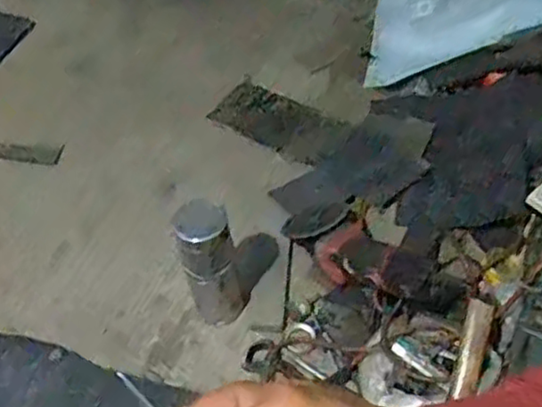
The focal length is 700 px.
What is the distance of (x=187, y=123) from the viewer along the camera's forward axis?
1100mm

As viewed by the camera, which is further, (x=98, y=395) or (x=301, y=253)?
(x=301, y=253)

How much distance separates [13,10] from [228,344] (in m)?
0.69

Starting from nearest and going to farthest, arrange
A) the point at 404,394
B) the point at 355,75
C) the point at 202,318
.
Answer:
the point at 404,394
the point at 202,318
the point at 355,75

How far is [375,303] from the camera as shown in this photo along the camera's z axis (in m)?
0.89

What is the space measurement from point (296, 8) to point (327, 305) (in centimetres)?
61.4

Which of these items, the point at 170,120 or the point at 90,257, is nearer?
the point at 90,257

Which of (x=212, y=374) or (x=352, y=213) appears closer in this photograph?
(x=212, y=374)

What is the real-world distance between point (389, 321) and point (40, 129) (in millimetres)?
638

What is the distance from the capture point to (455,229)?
3.109ft

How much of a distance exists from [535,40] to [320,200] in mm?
366

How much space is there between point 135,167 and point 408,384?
549 mm

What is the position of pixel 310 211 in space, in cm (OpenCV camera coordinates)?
(5.7, 1.1, 99.9)

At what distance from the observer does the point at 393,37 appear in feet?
3.95

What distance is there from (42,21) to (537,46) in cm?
79.6

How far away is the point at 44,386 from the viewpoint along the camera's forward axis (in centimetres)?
84.4

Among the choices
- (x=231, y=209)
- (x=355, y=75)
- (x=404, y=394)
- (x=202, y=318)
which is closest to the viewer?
(x=404, y=394)

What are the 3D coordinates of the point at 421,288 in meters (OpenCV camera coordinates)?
(0.187, 0.106, 0.864)

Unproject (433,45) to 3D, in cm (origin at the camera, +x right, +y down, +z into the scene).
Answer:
(28.2, -27.4, 120.0)

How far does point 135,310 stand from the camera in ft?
2.95

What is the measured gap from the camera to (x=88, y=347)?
89.7cm

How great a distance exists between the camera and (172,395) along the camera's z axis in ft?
2.83

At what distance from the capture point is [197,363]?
0.88 m
